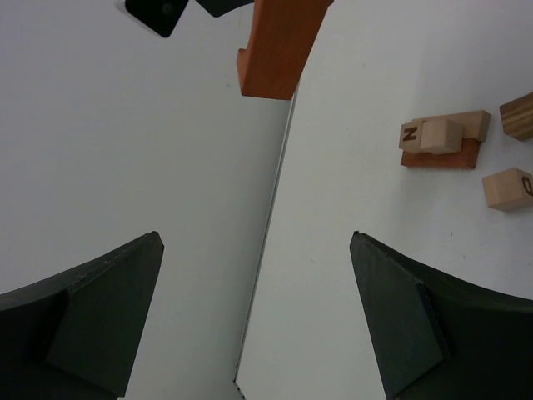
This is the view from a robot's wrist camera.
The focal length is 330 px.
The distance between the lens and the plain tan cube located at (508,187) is 283 mm.
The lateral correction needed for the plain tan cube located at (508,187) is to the right.
